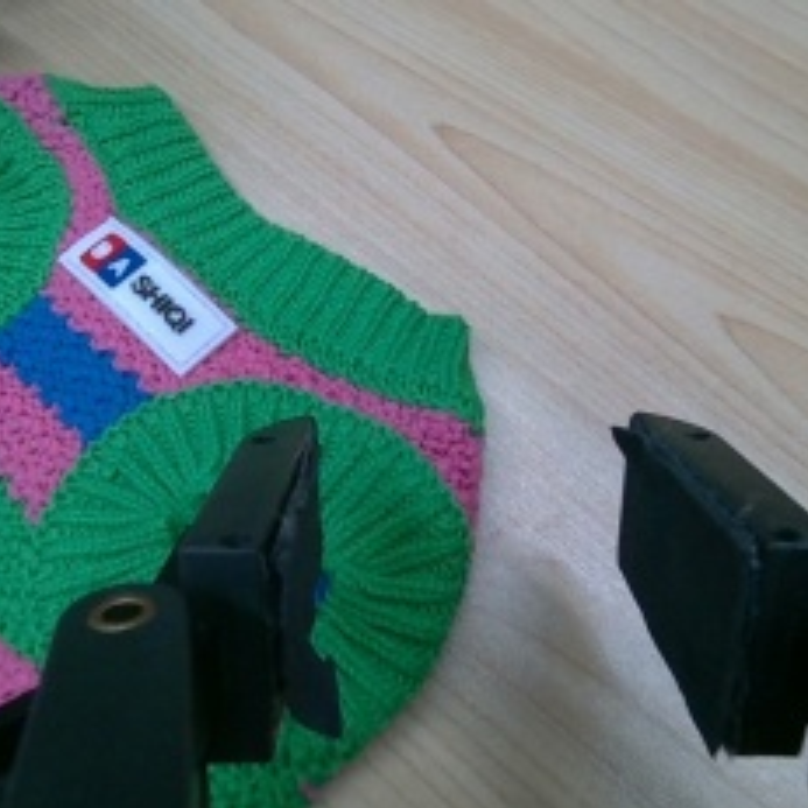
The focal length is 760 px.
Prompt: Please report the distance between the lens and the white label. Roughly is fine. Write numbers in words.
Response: Fifteen centimetres.

